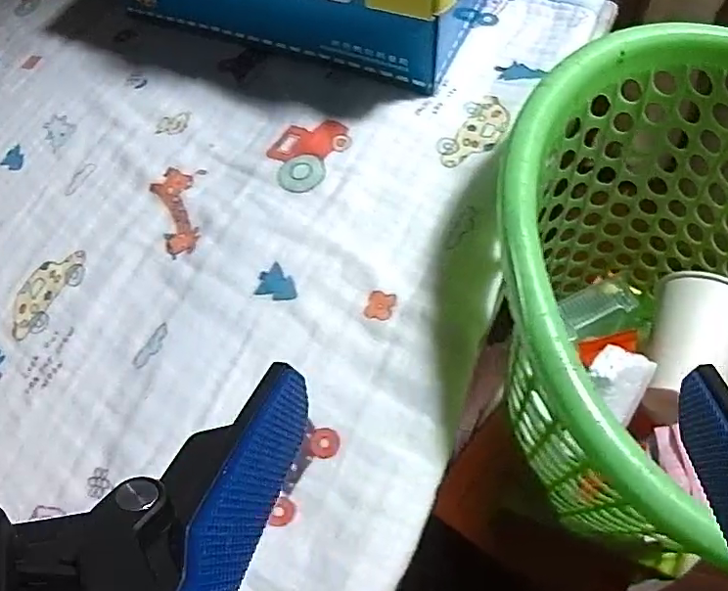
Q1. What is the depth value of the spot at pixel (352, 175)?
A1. 268 millimeters

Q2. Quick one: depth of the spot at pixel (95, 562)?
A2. 70 millimeters

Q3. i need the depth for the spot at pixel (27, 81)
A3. 319 millimeters

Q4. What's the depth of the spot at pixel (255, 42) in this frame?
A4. 312 millimeters

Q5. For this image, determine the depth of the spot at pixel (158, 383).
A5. 230 millimeters

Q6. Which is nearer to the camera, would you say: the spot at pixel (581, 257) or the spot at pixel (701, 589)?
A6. the spot at pixel (581, 257)

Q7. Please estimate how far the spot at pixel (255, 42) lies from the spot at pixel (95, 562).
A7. 298 millimeters

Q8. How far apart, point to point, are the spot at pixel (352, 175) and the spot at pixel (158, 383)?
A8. 124 millimeters

